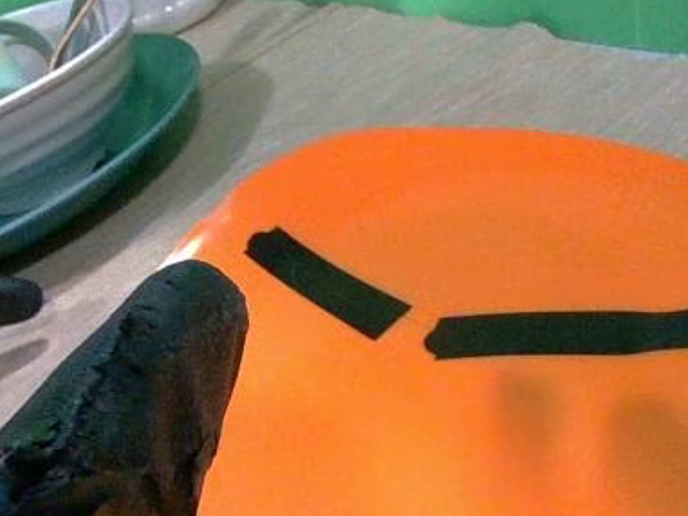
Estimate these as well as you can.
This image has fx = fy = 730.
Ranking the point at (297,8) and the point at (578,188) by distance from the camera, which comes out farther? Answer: point at (297,8)
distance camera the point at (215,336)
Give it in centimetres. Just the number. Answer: 9.3
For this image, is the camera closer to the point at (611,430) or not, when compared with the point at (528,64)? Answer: yes
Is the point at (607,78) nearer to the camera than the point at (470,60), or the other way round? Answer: point at (607,78)
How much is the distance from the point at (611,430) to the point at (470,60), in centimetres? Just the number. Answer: 23.8
